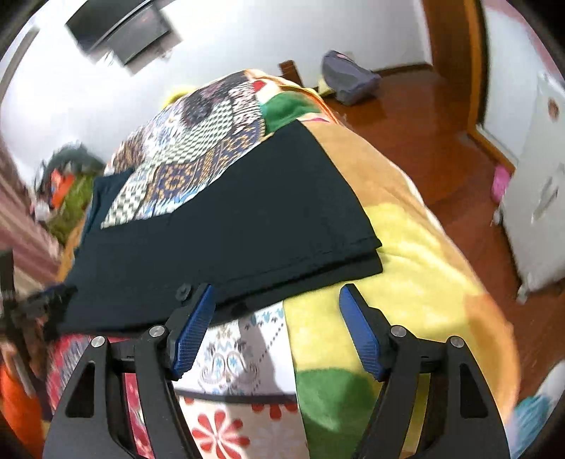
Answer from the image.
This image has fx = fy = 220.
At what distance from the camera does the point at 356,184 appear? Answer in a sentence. The distance from the camera to the point at 356,184 is 18.3 cm.
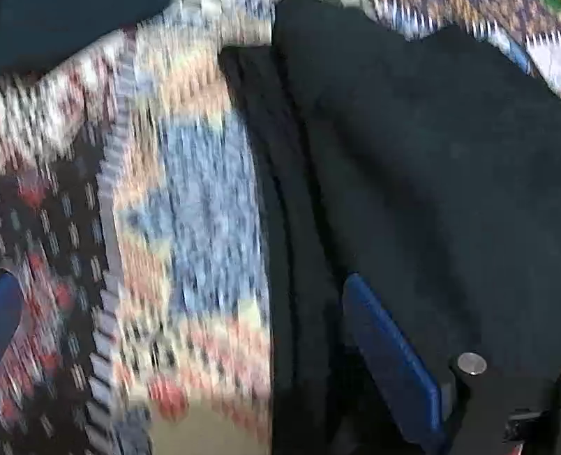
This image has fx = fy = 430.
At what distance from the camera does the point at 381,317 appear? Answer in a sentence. The distance from the camera to the point at 381,317 is 9.9 cm.
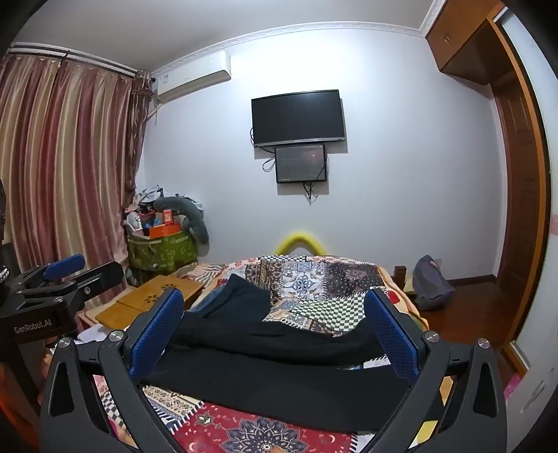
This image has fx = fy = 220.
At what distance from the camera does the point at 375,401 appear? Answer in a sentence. The distance from the camera to the point at 375,401 is 27.9 cm.
